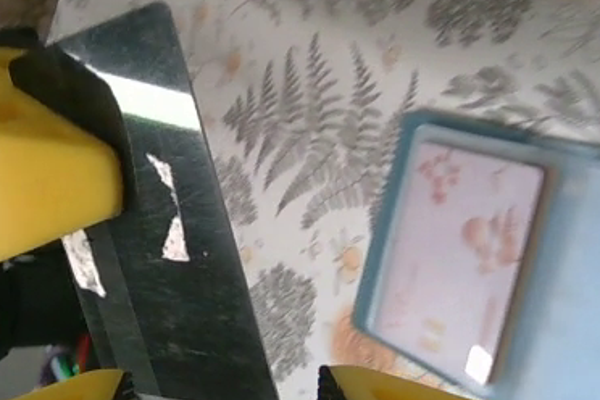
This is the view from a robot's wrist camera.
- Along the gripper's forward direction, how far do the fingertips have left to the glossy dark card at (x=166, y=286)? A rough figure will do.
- approximately 41 mm
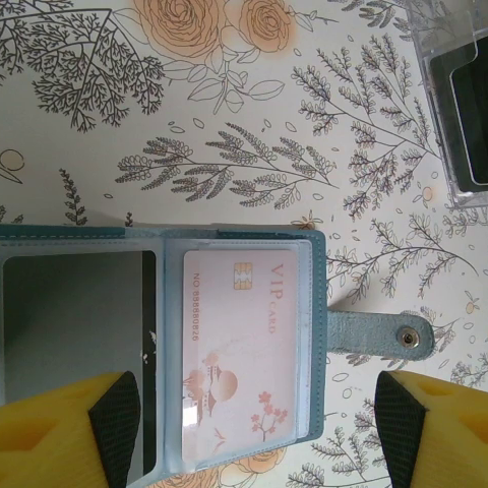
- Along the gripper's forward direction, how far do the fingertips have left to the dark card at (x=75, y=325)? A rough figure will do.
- approximately 30 mm
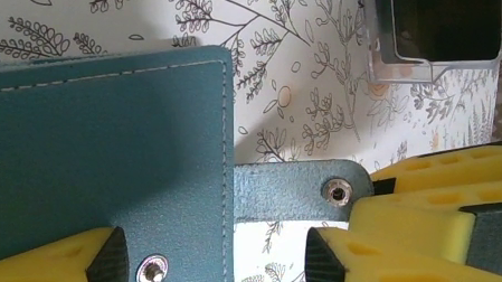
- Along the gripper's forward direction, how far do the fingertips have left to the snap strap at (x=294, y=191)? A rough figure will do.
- approximately 47 mm
